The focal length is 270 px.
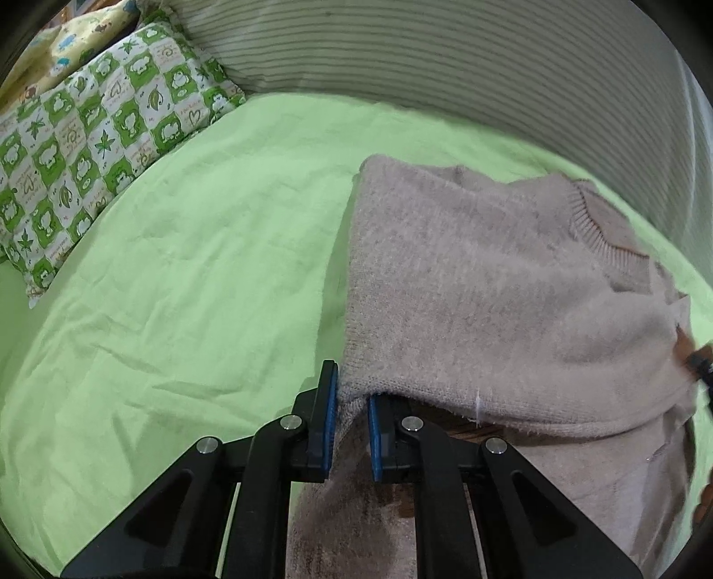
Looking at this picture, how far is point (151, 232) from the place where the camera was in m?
0.17

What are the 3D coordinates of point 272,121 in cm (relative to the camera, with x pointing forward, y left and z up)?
(20.7, 7.3, 16.4)

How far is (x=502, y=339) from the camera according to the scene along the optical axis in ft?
0.34

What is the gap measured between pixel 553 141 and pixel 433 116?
12.8 cm

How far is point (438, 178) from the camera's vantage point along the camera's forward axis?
0.15 m

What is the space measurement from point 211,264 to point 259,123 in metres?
0.15

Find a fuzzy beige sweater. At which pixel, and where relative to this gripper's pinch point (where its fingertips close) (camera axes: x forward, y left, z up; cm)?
(489,290), offset (-2.0, -6.1, 3.9)

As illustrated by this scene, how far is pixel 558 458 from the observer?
86 mm

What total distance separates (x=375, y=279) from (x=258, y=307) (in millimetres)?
78

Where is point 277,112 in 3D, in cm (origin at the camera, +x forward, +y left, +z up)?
(21.0, 7.0, 17.8)

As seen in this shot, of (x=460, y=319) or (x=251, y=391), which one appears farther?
(x=251, y=391)

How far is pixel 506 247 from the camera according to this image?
129 millimetres

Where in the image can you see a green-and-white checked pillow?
[89, 147]

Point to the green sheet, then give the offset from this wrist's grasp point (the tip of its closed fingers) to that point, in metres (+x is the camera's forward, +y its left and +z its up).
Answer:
(200,267), offset (0.031, 0.100, 0.056)

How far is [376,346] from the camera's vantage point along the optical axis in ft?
0.31

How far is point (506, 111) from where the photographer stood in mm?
184

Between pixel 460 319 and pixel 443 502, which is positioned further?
pixel 460 319

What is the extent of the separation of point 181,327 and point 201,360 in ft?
0.09

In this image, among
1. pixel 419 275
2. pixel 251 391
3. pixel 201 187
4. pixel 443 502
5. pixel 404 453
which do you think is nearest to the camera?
pixel 443 502

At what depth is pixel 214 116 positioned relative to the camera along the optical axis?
222mm
